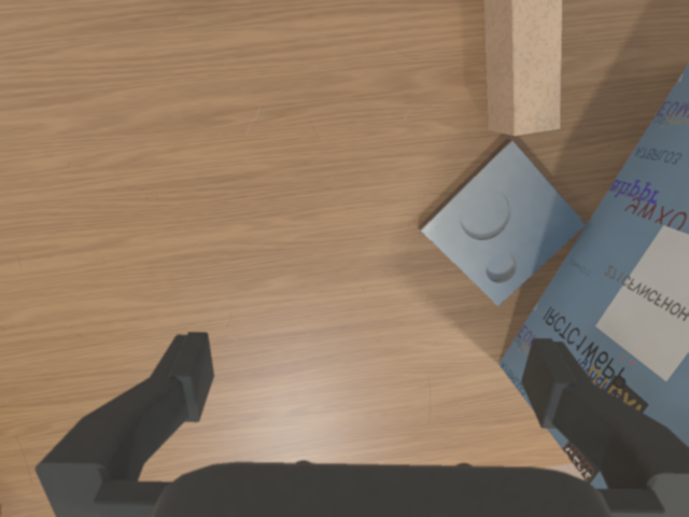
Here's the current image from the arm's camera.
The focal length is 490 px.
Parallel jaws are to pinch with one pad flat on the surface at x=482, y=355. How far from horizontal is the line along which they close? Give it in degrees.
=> 90°
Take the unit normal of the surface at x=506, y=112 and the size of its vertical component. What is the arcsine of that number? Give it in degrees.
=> 0°
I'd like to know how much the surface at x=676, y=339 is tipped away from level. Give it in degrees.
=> 90°
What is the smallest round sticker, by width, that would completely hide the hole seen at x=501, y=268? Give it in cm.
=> 2 centimetres
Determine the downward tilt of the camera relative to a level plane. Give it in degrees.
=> 70°
